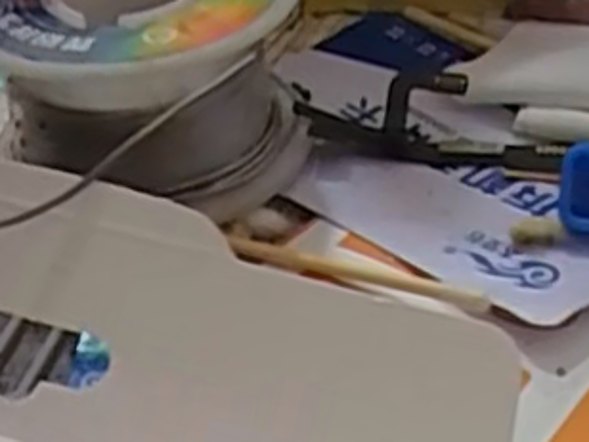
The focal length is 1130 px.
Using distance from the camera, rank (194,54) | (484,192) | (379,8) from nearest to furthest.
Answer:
(194,54) < (484,192) < (379,8)

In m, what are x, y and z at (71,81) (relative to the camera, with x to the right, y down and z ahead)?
(-0.032, -0.020, 0.162)

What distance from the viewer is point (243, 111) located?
0.192m

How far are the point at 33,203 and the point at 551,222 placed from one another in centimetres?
7.5

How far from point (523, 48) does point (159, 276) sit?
9.5 cm

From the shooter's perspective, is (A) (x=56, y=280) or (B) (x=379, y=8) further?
(B) (x=379, y=8)

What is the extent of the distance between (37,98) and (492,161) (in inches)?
2.94

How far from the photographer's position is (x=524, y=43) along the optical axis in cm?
20.4

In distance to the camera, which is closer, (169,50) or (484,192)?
(169,50)

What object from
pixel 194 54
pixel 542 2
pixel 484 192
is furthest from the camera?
pixel 542 2

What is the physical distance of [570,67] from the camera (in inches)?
7.64

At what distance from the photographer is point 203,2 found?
172 millimetres

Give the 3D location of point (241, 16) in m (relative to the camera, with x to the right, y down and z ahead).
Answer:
(-0.008, -0.030, 0.168)

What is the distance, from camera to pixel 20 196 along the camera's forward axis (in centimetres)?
14.2

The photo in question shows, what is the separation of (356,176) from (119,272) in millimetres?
62

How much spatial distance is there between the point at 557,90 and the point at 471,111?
0.015m

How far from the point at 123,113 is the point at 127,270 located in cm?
4.2

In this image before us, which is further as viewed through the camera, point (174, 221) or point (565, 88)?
point (565, 88)

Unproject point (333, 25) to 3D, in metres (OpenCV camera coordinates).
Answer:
(0.008, -0.039, 0.227)

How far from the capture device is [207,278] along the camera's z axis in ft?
0.444

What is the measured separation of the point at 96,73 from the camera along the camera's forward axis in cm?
16.1

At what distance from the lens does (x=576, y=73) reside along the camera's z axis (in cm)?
19.3

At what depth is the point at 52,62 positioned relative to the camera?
0.161 m
